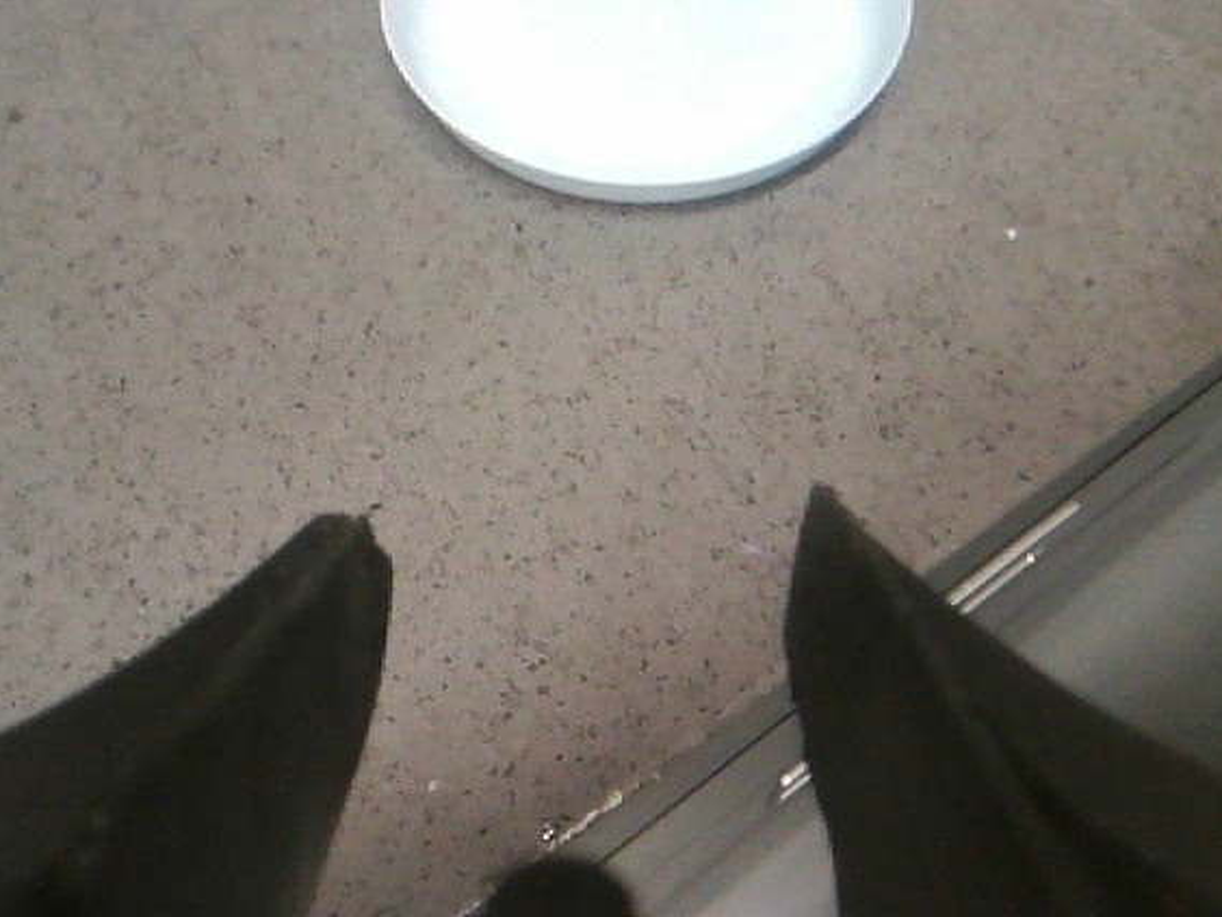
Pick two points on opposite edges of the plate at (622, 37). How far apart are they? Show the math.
Real size ≈ 17.5 cm
Opposite edges: (386, 39), (906, 39)
Size in pixels = 906 - 386 = 520 px
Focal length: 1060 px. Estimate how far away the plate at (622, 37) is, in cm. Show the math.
Depth = focal length × real size / size in pixels = 1060 × 17.5 / 520 = 35.7 cm
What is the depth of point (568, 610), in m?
0.27
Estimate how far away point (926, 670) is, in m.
0.09
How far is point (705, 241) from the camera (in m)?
0.34
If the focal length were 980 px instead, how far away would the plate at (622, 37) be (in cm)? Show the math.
Depth = focal length × real size / size in pixels = 980 × 17.5 / 520 = 33.0 cm
